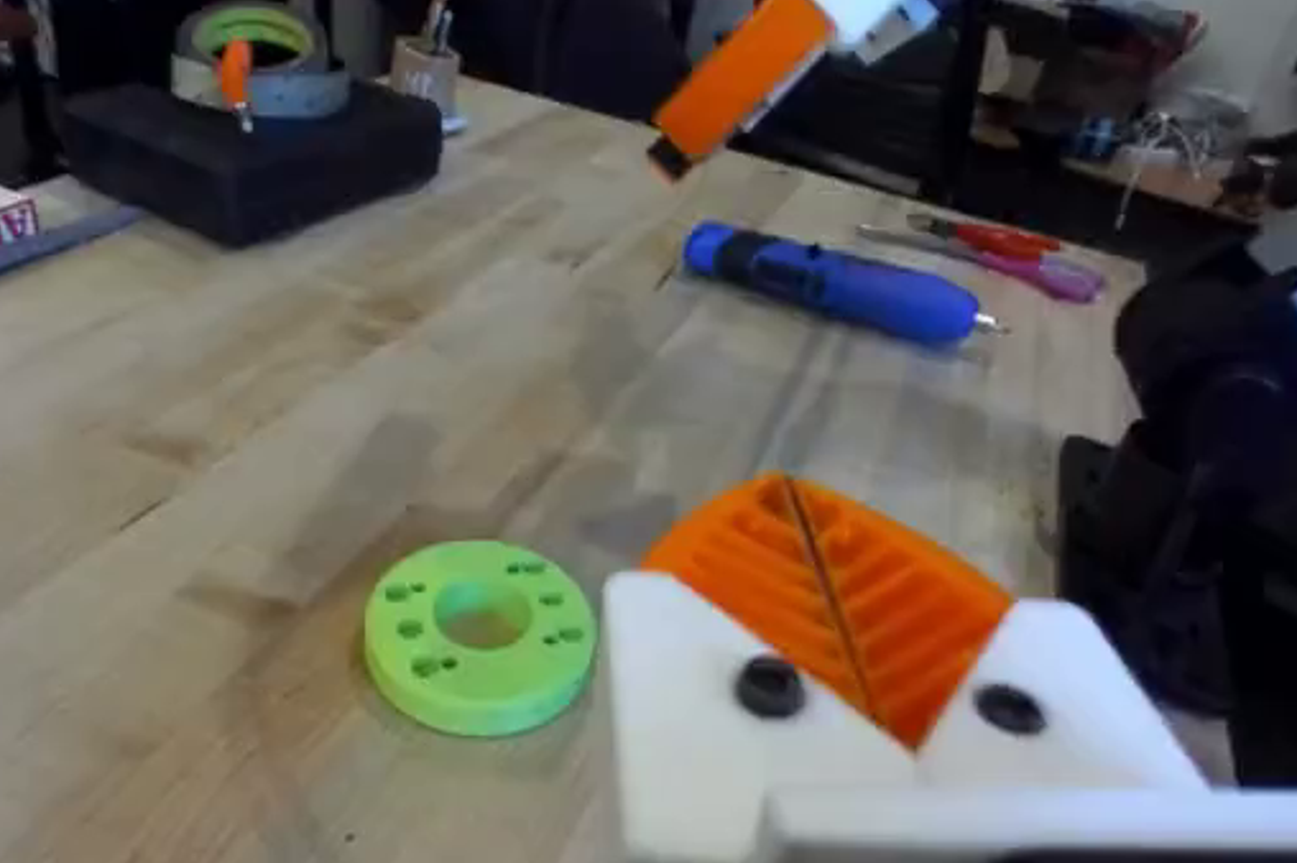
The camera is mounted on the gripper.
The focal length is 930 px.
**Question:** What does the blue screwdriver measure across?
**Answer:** 46 millimetres

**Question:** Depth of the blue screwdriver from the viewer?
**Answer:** 641 millimetres

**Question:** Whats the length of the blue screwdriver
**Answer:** 209 millimetres

